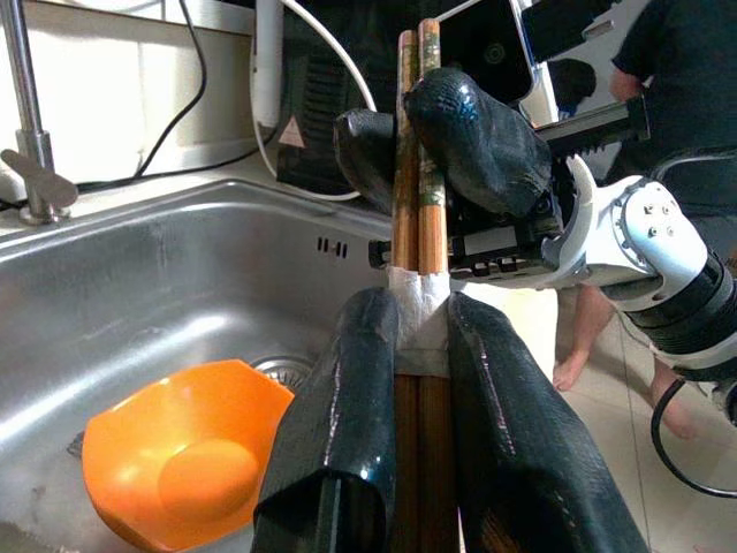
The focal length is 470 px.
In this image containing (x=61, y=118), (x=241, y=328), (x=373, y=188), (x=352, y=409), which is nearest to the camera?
(x=352, y=409)

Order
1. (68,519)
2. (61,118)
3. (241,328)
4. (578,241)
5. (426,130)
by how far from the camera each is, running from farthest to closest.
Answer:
(241,328) > (61,118) > (68,519) > (578,241) > (426,130)

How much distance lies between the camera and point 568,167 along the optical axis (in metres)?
0.173

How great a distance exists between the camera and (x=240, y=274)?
0.639 m

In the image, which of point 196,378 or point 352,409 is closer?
point 352,409

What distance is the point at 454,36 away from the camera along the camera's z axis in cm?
17.3

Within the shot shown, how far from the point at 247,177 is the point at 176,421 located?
0.369m

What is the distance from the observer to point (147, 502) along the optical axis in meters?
0.399

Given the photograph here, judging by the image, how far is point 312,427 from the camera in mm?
61

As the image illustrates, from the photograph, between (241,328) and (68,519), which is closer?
(68,519)

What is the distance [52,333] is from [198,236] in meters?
0.195

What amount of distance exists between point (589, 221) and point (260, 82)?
582 mm

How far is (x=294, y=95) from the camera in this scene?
0.623 metres

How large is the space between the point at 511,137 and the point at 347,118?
4.2cm

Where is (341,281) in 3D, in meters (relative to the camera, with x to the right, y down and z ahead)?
(-0.040, 0.001, 0.616)

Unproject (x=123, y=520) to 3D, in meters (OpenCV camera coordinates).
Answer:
(-0.189, 0.183, 0.355)

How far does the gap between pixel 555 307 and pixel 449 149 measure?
419 mm

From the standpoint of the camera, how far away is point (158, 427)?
44.7cm

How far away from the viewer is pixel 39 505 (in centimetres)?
39.6

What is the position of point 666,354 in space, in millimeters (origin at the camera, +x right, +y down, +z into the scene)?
(179, 44, 281)

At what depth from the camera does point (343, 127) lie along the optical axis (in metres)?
0.120

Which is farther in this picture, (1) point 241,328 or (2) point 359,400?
(1) point 241,328

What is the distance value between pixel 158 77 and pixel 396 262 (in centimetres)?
62.6
